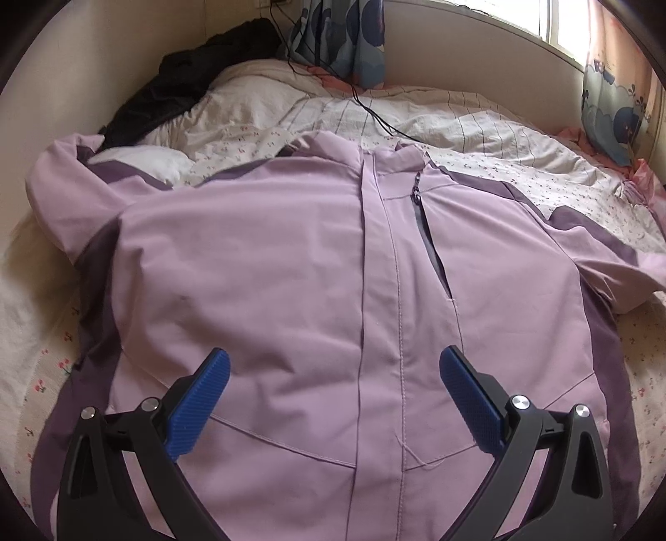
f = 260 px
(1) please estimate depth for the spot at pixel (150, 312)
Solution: Its depth is about 5.0 in.
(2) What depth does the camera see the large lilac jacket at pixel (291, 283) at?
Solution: The camera is 6.2 in from the large lilac jacket at pixel (291, 283).
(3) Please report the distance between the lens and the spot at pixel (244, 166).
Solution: 11.4 in or so.
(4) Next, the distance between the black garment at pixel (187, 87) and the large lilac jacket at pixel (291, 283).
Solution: Roughly 24.4 in in a straight line.
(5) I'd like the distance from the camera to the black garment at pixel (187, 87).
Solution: It's roughly 16.1 in from the lens.
